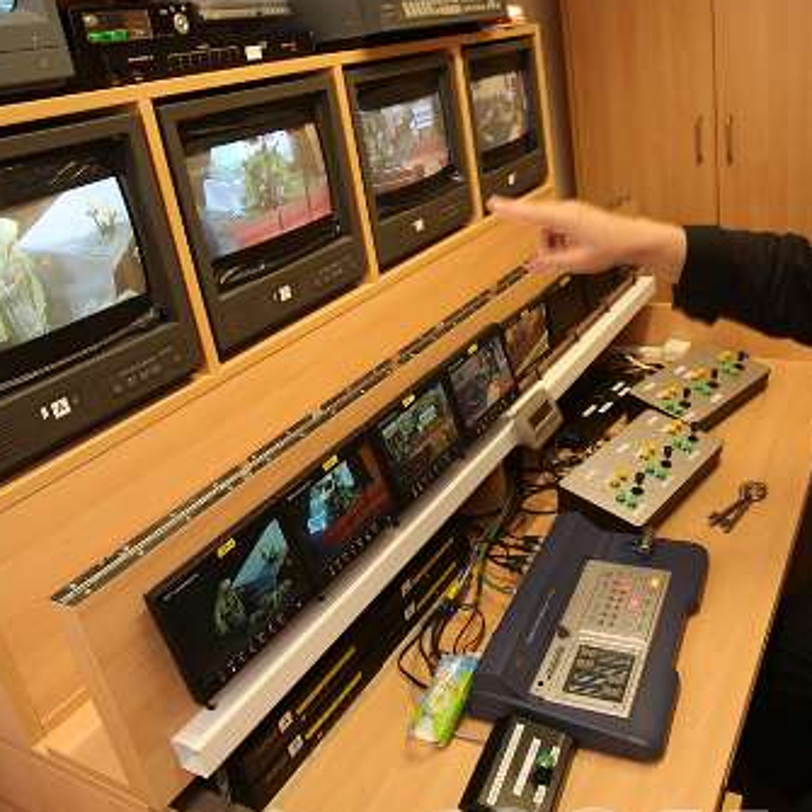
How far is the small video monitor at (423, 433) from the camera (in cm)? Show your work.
Opposite edges: (433, 376), (403, 505)
Real size ≈ 20.8 cm
Size in pixels = √((433 − 403)² + (505 − 376)²) = 132 px
Focal length ≈ 830 px
Distance = focal length × real size ÷ size in pixels = 830 × 20.8 ÷ 132 = 130.8 cm
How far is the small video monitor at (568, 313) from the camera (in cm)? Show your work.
Opposite edges: (583, 279), (552, 350)
Real size ≈ 17.3 cm
Size in pixels = √((583 − 552)² + (350 − 279)²) = 77 px
Distance = focal length × real size ÷ size in pixels = 830 × 17.3 ÷ 77 = 186.5 cm
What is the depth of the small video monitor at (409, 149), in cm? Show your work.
Opposite edges: (394, 59), (428, 247)
Real size ≈ 33.9 cm
Size in pixels = √((428 − 394)² + (247 − 59)²) = 191 px
Distance = focal length × real size ÷ size in pixels = 830 × 33.9 ÷ 191 = 147.3 cm
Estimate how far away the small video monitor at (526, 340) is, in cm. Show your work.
Opposite edges: (523, 306), (533, 375)
Real size ≈ 14.1 cm
Size in pixels = √((533 − 523)² + (375 − 306)²) = 70 px
Distance = focal length × real size ÷ size in pixels = 830 × 14.1 ÷ 70 = 167.2 cm
